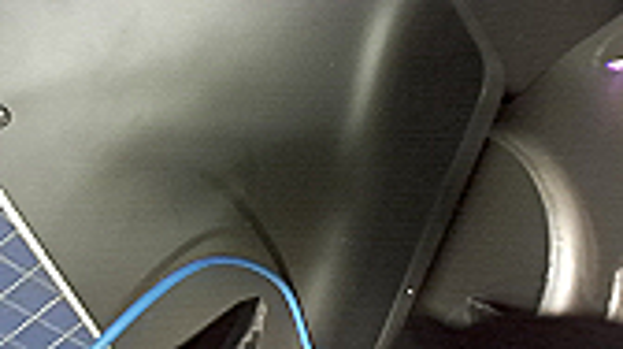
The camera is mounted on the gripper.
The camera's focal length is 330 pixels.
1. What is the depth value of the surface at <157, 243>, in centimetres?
14.8 cm
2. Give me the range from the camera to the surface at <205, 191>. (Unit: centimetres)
14.9 cm
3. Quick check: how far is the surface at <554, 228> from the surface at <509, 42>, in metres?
0.074 m
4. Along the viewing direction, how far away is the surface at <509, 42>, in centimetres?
13.0 cm
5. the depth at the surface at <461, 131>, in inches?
5.1 in
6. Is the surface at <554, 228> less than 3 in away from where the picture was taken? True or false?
false
